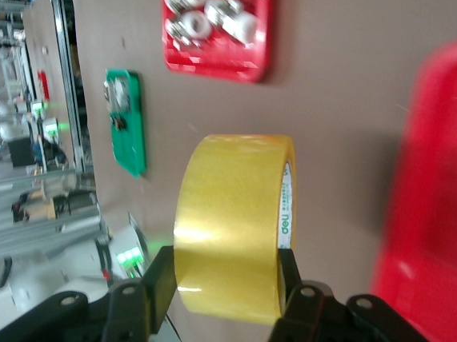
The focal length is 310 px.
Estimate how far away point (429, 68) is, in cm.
25.7
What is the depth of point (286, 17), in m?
0.410
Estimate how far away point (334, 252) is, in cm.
41.0
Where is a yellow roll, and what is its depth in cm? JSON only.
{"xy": [235, 213], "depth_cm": 14.1}
